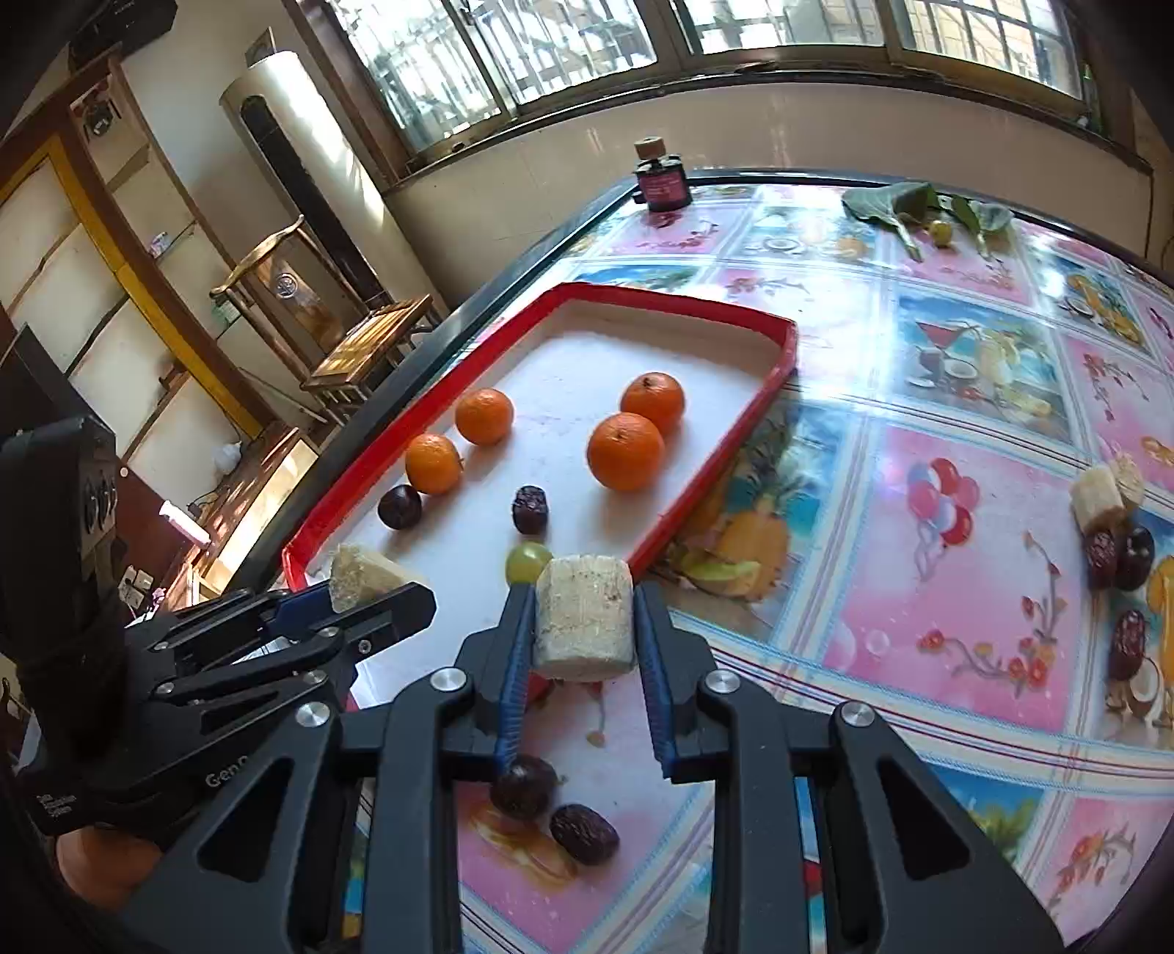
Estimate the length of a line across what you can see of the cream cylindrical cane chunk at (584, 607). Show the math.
Physical size: about 3.3 cm
Edges: (584, 555), (584, 682)
Size in the image = 682 - 555 = 127 px
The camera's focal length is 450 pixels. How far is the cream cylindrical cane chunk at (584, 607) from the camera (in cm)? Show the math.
Distance from the camera = focal length * physical size / size in the image = 450 * 3.3 / 127 = 11.7 cm
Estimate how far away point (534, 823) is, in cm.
13.4
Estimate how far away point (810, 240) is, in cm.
30.3
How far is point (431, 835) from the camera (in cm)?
4.3
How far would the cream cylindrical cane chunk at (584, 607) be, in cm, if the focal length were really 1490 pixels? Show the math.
Distance from the camera = focal length * physical size / size in the image = 1490 * 3.3 / 127 = 38.7 cm
